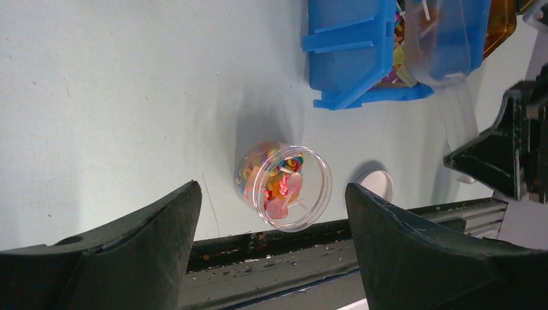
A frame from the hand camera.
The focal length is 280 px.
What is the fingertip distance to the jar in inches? 5.4 inches
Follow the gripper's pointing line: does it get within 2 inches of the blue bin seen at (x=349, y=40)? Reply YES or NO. NO
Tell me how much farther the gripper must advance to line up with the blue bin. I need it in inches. 5.8 inches
